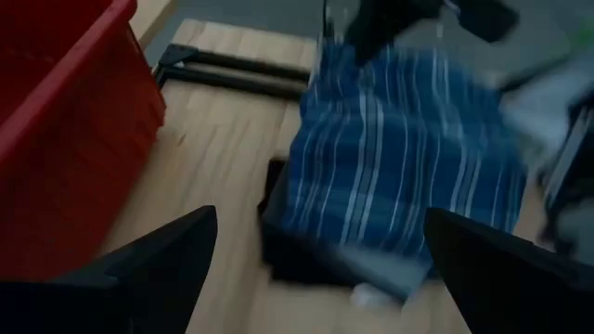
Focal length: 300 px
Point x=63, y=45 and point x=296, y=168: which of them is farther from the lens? That would be point x=63, y=45.
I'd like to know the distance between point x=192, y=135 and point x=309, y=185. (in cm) My estimate is 28.5 centimeters.
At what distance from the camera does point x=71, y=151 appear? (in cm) Maybe 30.6 centimeters.
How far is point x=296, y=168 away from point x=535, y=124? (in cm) My estimate is 35.3 centimeters.
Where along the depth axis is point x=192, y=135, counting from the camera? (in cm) The depth is 53.7 centimeters.
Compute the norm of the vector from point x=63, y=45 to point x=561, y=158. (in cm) Roughly 80.9 centimeters in a straight line.
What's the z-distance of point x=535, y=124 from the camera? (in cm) About 42.3 centimeters from the camera.
